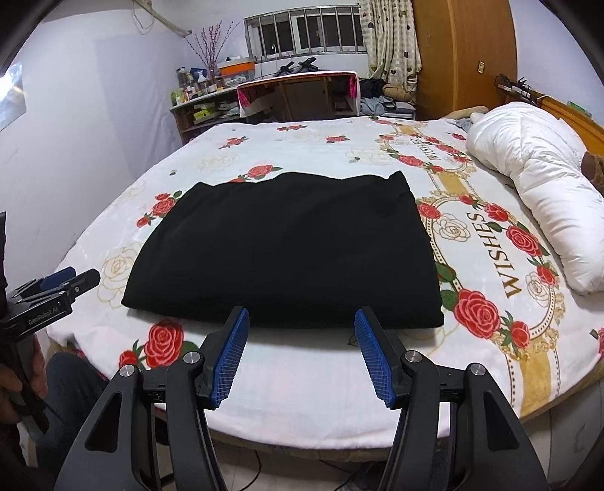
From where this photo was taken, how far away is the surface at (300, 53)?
approximately 1541mm
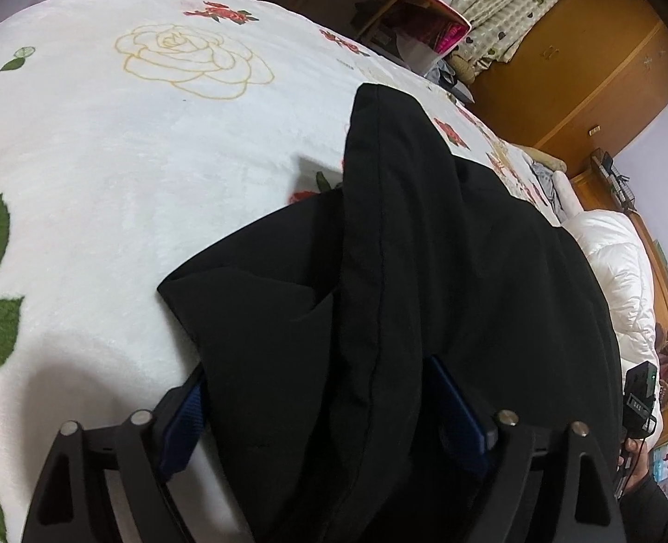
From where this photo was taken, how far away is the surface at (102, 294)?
approximately 88mm
